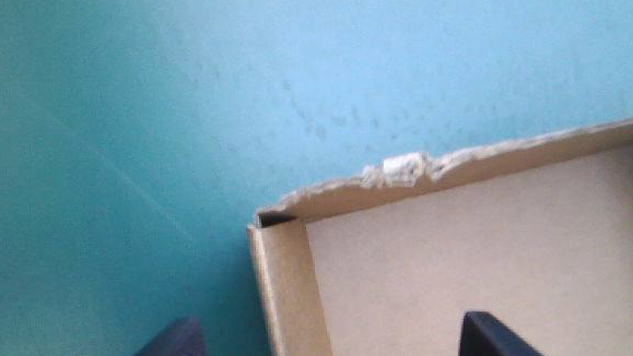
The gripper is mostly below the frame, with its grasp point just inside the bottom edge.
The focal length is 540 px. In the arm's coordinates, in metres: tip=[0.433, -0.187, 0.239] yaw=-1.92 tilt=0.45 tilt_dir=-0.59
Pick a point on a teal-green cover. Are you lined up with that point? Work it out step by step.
Teal-green cover: pixel (116, 141)
Spot straight below the gripper: (298, 298)
Error right in the picture: about -0.084 m
Error up in the picture: about 0.077 m
Picture right, in the arm's axes = (cos(yaw), sin(yaw)) = (cos(-1.92), sin(-1.92)) = (-0.342, -0.940)
Picture up, in the arm's axes = (-sin(yaw), cos(yaw)) = (0.940, -0.342)
Move = error right * picture right + error up * picture up = -0.084 * (-0.342, -0.940) + 0.077 * (0.940, -0.342) = (0.101, 0.053) m
New position = tip + move = (0.433, -0.187) + (0.101, 0.053) = (0.534, -0.134) m
Length of the move = sqrt(0.101^2 + 0.053^2) = 0.114 m
Lined up (within 0.02 m)? 0.114 >= 0.02, so no
